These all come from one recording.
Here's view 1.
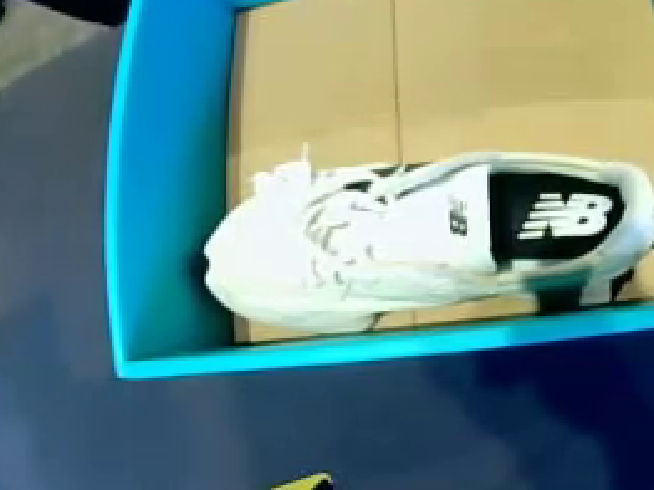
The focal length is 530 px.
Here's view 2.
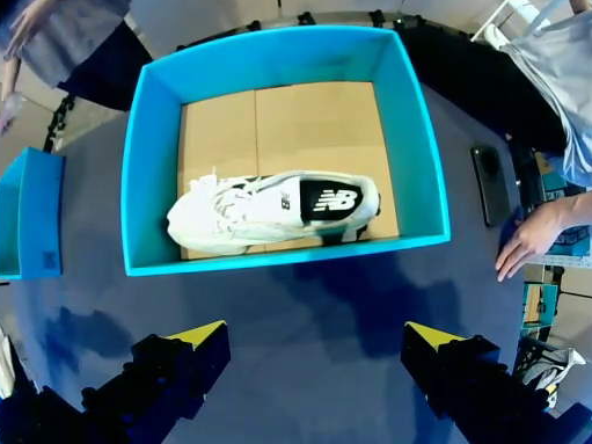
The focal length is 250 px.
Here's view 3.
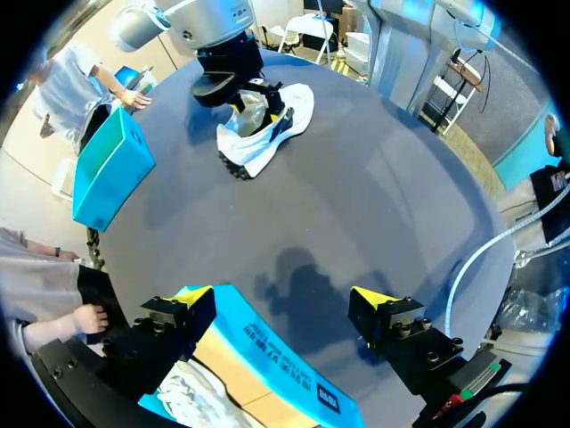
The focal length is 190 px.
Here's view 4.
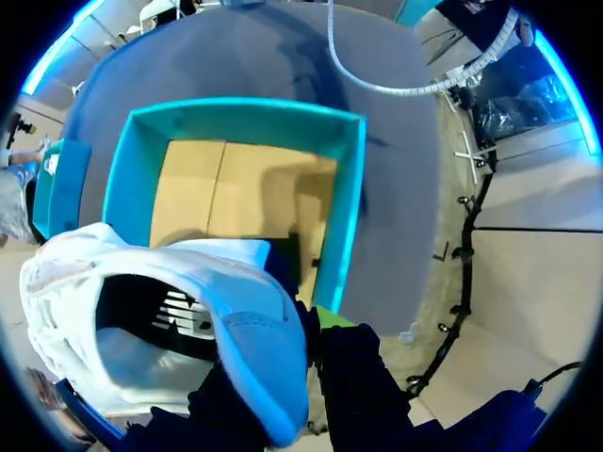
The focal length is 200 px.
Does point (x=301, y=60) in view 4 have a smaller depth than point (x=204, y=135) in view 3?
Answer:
yes
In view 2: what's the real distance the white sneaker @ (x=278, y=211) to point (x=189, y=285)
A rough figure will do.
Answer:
0.23 meters
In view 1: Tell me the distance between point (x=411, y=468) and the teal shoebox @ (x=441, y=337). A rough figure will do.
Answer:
0.18 meters
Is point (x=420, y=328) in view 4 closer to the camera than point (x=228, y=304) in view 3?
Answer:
no
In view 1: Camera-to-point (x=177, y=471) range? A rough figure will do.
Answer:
0.42 meters
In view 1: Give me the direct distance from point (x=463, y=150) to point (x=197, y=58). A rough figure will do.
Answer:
0.22 meters
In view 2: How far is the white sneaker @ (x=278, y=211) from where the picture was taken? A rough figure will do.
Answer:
0.26 meters
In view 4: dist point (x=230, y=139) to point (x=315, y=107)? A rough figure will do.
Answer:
0.20 meters
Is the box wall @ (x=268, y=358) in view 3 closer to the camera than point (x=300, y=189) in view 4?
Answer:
yes
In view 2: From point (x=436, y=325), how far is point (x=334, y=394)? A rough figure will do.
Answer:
0.22 meters
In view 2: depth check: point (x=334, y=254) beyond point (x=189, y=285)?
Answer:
no
